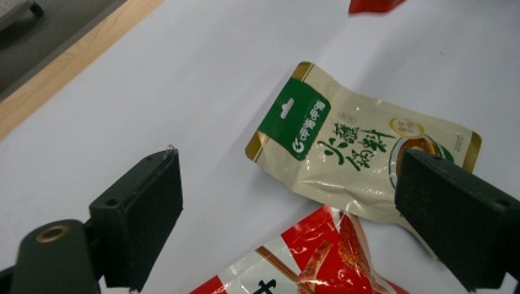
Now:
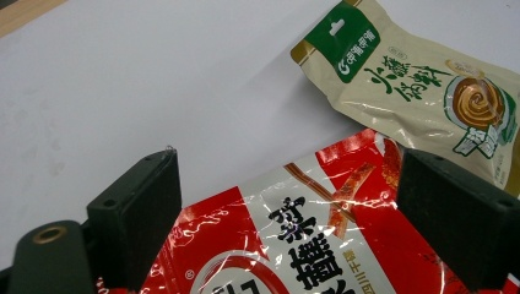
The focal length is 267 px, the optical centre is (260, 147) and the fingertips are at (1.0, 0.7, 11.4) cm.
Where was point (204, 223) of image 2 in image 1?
out of view
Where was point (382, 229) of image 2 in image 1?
out of view
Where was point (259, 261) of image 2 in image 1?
out of view
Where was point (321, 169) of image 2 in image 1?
[288, 249]
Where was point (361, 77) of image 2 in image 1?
[314, 152]
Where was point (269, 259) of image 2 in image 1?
out of view
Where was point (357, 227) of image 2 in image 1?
out of view
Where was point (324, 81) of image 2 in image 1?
[280, 167]
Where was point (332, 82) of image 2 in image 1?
[287, 166]
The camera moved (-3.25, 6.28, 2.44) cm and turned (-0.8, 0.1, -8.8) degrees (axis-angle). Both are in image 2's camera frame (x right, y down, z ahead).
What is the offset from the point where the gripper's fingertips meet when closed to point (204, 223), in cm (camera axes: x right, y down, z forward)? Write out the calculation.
Same point in image 1: out of view, so can't triangulate
Estimated depth ~ 17.5 cm
Right of the camera = (x - centre x) * depth / focal length = (204 - 260) * 17.5 / 267 = -3.7 cm
Down from the camera = (y - centre y) * depth / focal length = (223 - 147) * 17.5 / 267 = 5.0 cm
Offset = (right, down, depth) - fingertips = (-3.7, 5.0, 17.5) - (1.0, 0.7, 11.4) = (-4.7, 4.3, 6.1) cm
Between the fingers? no
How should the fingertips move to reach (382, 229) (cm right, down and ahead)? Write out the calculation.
Same point in image 1: out of view, so can't triangulate
Estimated depth ~ 15.5 cm
Right of the camera = (x - centre x) * depth / focal length = (382 - 260) * 15.5 / 267 = 7.1 cm
Down from the camera = (y - centre y) * depth / focal length = (229 - 147) * 15.5 / 267 = 4.8 cm
Offset = (right, down, depth) - fingertips = (7.1, 4.8, 15.5) - (1.0, 0.7, 11.4) = (6.1, 4.1, 4.1) cm
Between the fingers? no
